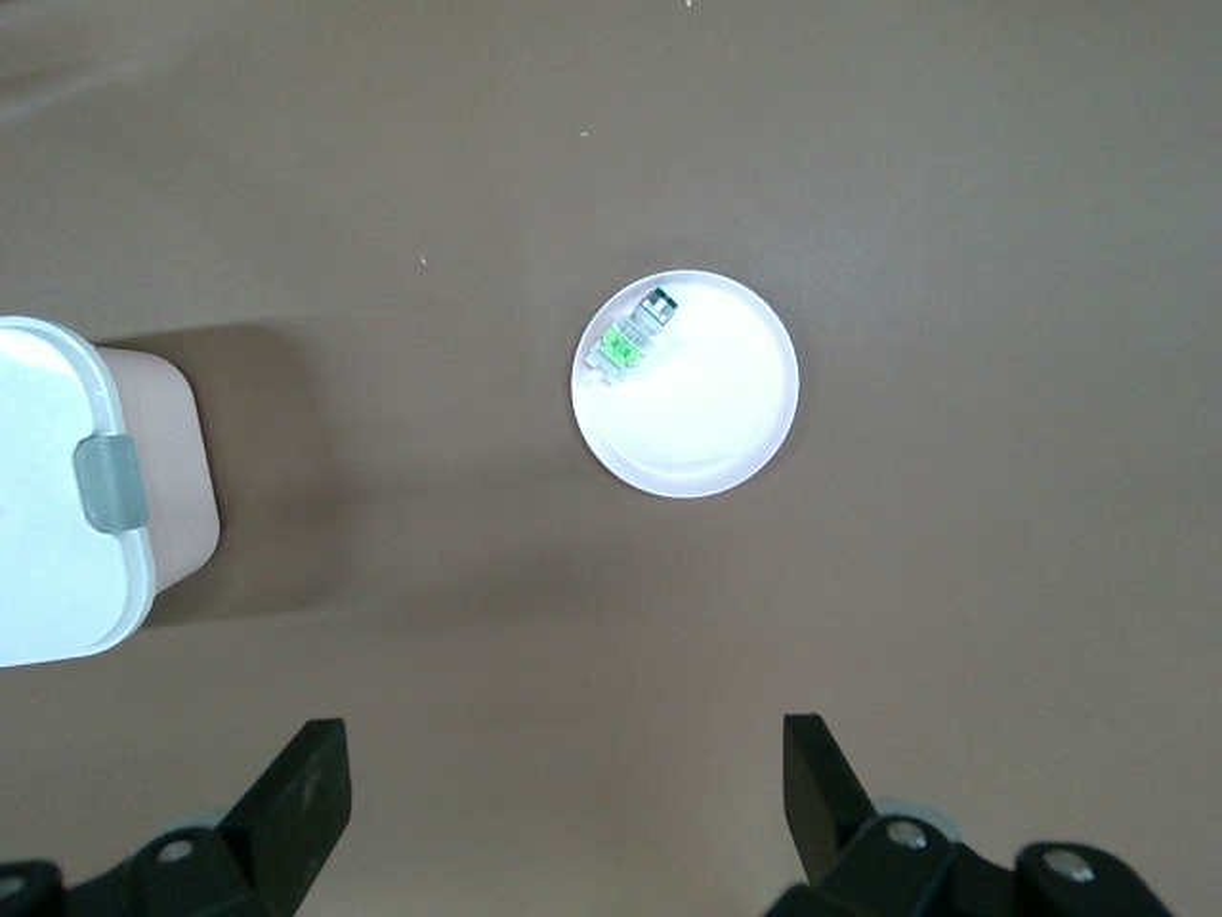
(1) In the real world, how wide is the pink plate? (in centimeters) Tell me briefly.
Solution: I'd estimate 18.4 centimetres.
(2) Estimate the distance between the camera and the pink plate. (in centimeters) Tell me briefly.
Solution: Around 61.3 centimetres.
